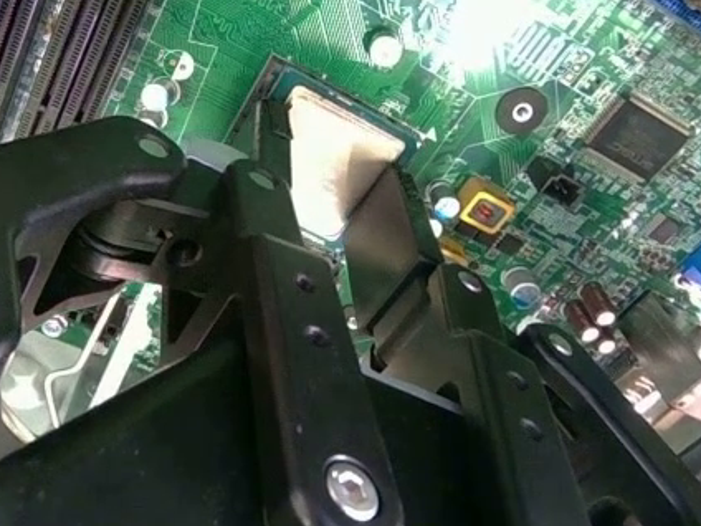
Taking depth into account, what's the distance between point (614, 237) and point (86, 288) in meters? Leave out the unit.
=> 0.138
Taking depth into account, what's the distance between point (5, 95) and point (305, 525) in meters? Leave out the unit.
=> 0.123
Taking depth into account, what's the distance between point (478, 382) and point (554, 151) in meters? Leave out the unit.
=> 0.086
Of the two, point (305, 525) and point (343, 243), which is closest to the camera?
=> point (305, 525)
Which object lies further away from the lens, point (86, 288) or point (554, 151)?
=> point (554, 151)
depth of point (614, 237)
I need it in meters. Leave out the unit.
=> 0.183
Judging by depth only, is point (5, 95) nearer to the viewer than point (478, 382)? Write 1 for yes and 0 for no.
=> 0
